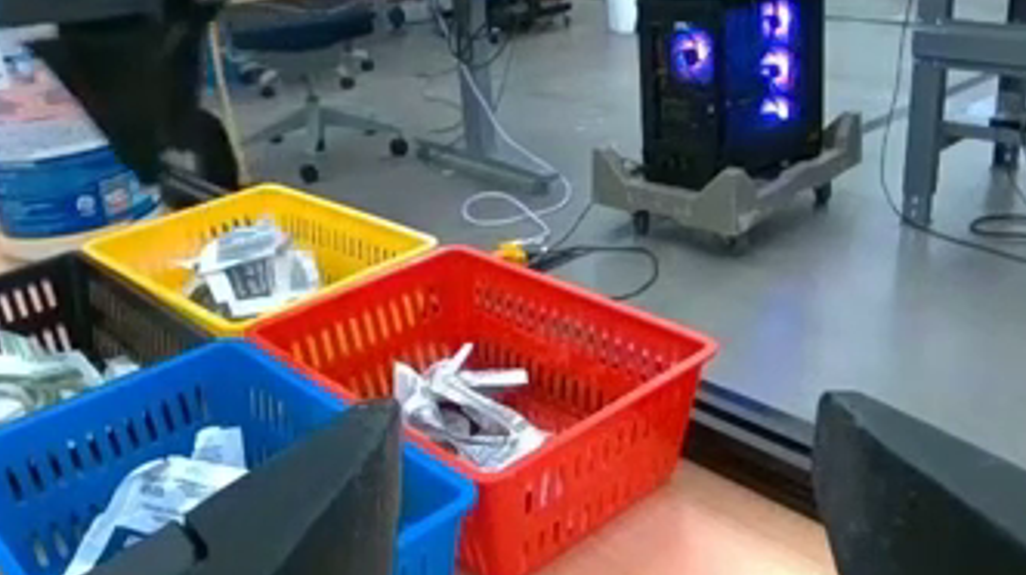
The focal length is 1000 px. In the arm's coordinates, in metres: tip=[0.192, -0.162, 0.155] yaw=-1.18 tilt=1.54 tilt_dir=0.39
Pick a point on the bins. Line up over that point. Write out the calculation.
Bins: at (597, 474)
Going straight down, the gripper lands: below the picture
Offset right in the picture ~ 0.009 m
Offset up in the picture ~ 0.191 m
Picture right, in the arm's axes = (cos(yaw), sin(yaw)) = (cos(-1.18), sin(-1.18)) = (0.381, -0.925)
Picture up, in the arm's axes = (-sin(yaw), cos(yaw)) = (0.925, 0.381)
Move = offset right * picture right + offset up * picture up = 0.009 * (0.381, -0.925) + 0.191 * (0.925, 0.381) = (0.180, 0.064) m
Target = tip + move = (0.192, -0.162) + (0.180, 0.064) = (0.372, -0.098) m
Distance to move = sqrt(0.180**2 + 0.064**2) = 0.191 m
Lined up to begin with (within 0.02 m)? 0.191 >= 0.02, so no
